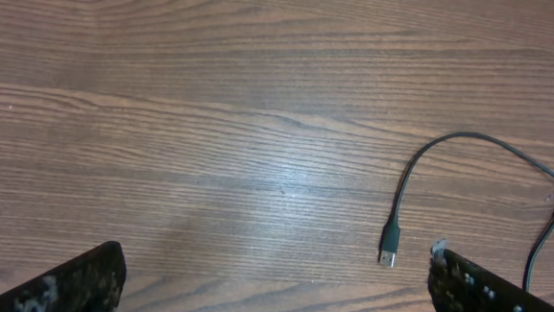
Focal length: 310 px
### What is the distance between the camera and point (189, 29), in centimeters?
Point (189, 29) sits about 32.6 centimeters away.

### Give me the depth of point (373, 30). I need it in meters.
Close to 0.353 meters.

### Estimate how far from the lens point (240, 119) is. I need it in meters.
Approximately 0.311 meters.

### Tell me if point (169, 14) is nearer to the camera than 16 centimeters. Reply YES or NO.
NO

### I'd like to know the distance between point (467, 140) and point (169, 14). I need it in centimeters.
About 34.8 centimeters, straight-line.

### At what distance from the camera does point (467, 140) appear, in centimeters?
Point (467, 140) sits about 33.8 centimeters away.

